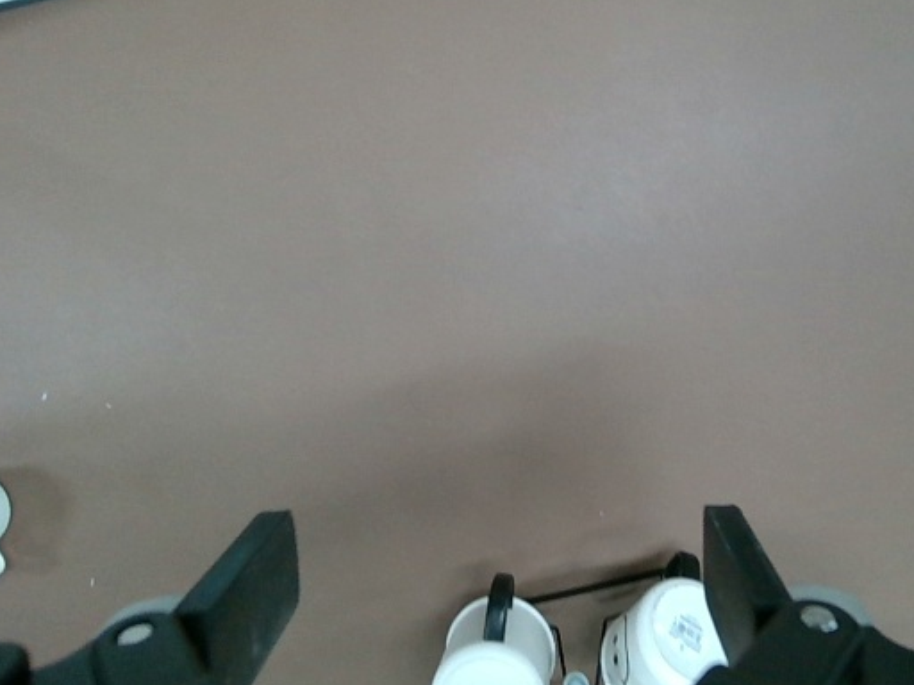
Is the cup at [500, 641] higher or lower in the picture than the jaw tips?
lower
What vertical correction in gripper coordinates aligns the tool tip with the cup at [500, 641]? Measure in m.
down 0.263 m
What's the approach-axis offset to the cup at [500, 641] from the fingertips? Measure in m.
0.330 m
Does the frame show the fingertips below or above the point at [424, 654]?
above
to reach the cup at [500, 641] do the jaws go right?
no
